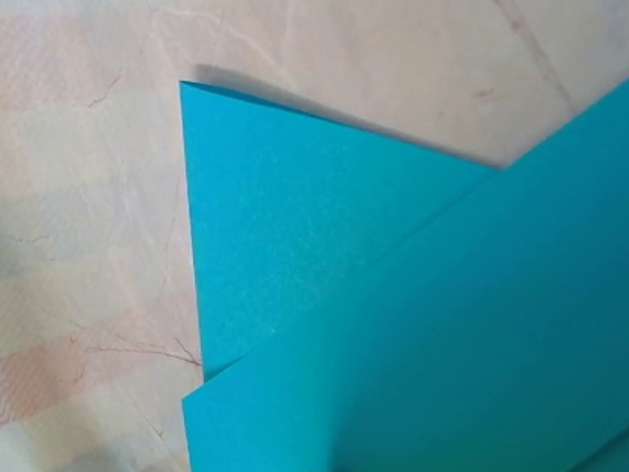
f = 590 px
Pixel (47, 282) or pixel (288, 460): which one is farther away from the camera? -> pixel (47, 282)
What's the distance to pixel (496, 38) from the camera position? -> 2.1 inches
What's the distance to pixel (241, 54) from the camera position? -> 3.2 inches
